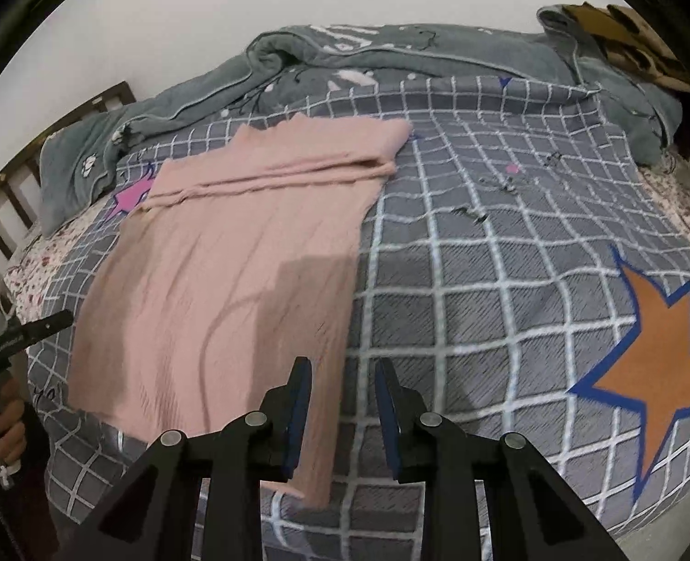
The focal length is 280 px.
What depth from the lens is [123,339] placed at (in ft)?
0.63

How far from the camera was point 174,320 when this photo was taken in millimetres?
185

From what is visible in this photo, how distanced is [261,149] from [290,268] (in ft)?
0.83

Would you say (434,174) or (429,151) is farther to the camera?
(429,151)

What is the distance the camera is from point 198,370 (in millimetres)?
162

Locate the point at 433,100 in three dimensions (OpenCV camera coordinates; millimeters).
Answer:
(145, -297, 380)

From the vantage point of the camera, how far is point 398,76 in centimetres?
39.6

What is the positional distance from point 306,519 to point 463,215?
0.773 ft

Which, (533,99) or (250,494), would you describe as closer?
(250,494)

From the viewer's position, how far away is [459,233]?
18.9cm

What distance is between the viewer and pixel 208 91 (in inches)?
18.19

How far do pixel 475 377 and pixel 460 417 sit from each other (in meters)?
0.02

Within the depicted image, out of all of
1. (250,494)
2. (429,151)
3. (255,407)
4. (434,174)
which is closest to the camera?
(250,494)

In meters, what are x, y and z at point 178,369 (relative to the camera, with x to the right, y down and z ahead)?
(-0.116, 0.061, 0.164)

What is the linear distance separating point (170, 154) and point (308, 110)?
0.30 metres

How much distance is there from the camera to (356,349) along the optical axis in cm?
15.6

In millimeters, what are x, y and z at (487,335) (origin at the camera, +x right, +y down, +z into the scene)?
(80, 30, 142)

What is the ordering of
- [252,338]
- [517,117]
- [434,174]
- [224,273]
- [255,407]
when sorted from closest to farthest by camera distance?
[255,407] < [252,338] < [224,273] < [434,174] < [517,117]

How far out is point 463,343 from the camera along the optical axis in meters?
0.14

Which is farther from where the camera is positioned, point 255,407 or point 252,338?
point 252,338

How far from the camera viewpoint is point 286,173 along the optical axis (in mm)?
294

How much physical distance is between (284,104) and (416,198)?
37.1 cm

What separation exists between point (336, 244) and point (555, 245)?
0.17m
